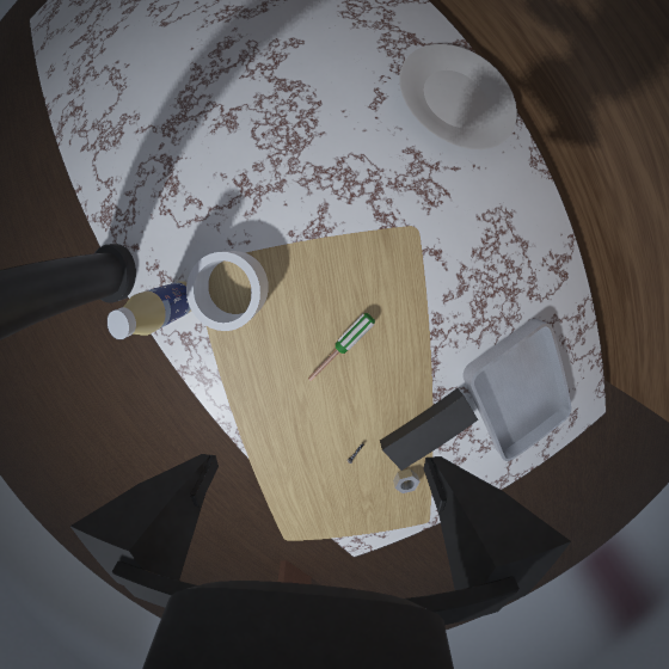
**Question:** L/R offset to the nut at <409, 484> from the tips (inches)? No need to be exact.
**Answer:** Estimate: 5 in right.

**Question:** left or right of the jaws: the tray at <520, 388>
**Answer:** Right for the tray at <520, 388>.

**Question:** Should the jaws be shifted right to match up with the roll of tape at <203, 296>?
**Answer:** No

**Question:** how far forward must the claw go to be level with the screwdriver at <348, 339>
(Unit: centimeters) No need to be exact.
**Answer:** Roughly 26 cm ahead of the tips.

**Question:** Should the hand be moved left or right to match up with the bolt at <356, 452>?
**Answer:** I'd say right.

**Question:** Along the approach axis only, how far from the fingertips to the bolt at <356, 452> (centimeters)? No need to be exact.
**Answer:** About 28 cm along the axis.

